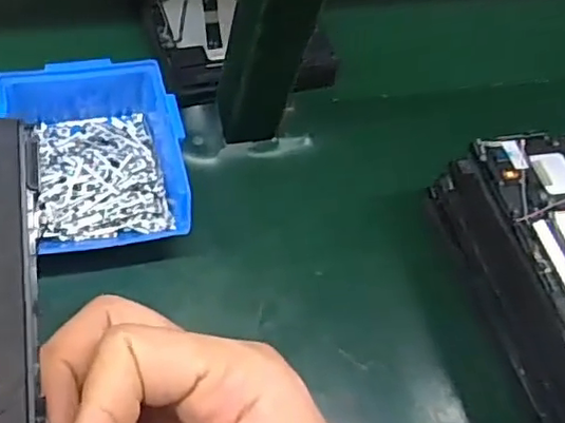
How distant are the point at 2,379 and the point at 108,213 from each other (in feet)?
0.952

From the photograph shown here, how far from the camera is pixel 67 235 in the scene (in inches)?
16.77

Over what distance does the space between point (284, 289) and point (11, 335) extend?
31.4cm

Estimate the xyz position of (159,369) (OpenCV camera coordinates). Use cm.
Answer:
(-3.6, 4.5, 18.1)

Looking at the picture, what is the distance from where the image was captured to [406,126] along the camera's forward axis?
56.9cm

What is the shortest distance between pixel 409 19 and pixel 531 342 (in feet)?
1.157

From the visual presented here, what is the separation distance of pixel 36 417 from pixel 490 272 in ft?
1.229

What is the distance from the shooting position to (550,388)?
0.442 m

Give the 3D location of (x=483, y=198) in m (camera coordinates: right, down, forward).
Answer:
(0.132, -0.011, 0.469)

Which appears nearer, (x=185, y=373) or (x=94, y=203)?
(x=185, y=373)

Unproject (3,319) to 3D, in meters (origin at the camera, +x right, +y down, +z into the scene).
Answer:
(-0.074, 0.029, 0.160)

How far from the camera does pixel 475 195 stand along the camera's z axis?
476mm

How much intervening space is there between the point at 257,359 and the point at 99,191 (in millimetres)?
290

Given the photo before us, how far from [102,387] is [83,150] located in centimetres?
32.8

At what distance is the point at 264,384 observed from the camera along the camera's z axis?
185 millimetres

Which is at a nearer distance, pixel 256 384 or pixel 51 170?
pixel 256 384

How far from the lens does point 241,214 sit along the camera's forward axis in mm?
488

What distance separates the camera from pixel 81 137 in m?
0.481

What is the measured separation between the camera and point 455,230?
1.659ft

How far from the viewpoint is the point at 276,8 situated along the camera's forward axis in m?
0.386

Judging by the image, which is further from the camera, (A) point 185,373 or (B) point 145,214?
(B) point 145,214
